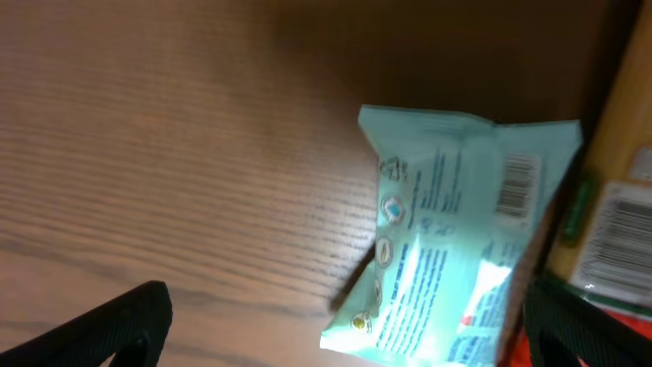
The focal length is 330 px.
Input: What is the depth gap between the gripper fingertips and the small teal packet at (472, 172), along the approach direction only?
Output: Approx. 4 centimeters.
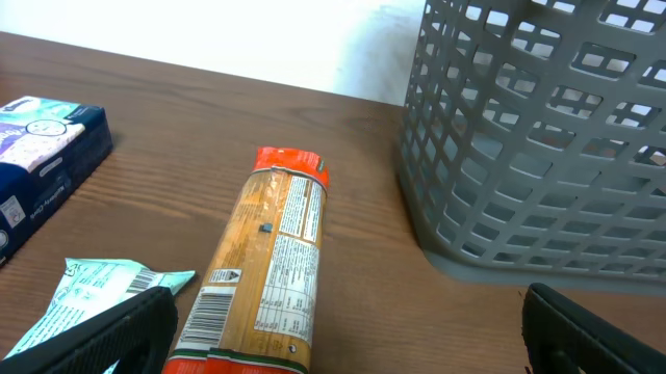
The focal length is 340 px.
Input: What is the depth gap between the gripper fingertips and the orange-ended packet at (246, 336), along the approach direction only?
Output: Approx. 7 centimeters.
